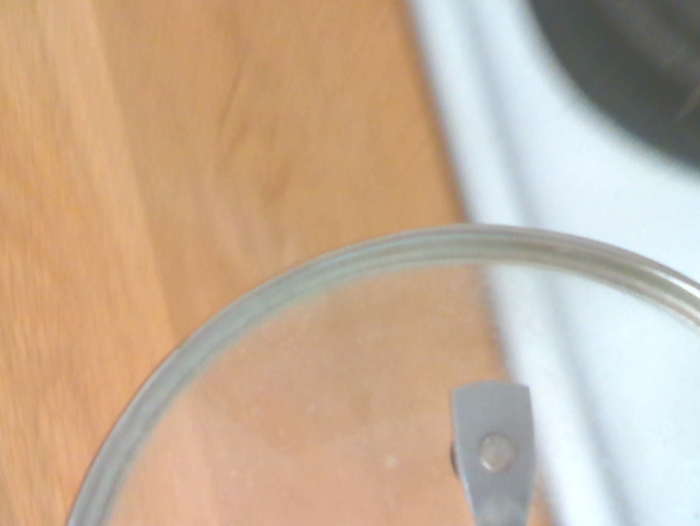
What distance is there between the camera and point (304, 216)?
30.5 centimetres

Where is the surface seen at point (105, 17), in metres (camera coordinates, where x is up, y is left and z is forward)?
(0.086, 0.085, 0.311)

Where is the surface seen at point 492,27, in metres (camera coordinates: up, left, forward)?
(0.081, -0.049, 0.315)

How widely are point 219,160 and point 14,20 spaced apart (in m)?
0.088

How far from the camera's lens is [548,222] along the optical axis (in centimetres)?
30.9

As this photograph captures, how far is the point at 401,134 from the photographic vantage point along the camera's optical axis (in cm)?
30.8

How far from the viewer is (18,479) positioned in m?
0.296

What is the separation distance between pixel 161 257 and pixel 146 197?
0.070 feet

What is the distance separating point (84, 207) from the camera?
304mm

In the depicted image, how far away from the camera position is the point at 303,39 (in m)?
0.311

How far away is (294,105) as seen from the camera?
309 mm

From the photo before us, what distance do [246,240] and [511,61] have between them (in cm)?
11.0

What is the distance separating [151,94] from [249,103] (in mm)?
34

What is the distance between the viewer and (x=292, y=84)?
310 millimetres

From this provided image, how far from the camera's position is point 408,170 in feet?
1.006

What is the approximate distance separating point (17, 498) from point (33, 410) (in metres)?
0.029

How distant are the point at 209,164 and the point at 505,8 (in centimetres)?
11.6

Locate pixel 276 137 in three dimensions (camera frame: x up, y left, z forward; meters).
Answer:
(0.043, 0.025, 0.308)
